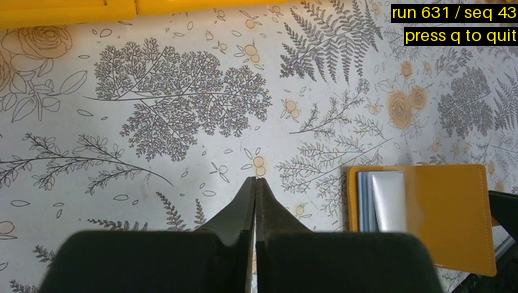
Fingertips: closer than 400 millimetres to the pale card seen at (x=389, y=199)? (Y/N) Y.
